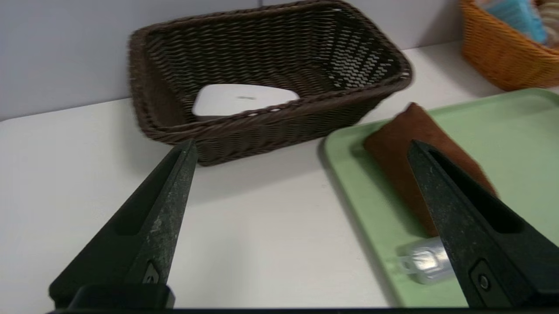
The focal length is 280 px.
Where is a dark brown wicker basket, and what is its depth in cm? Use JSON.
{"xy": [305, 47], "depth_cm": 42.9}
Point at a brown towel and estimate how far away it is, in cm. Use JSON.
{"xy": [412, 125], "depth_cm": 29.9}
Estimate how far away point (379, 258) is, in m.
0.270
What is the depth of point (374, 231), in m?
0.290
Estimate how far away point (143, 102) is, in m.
0.267
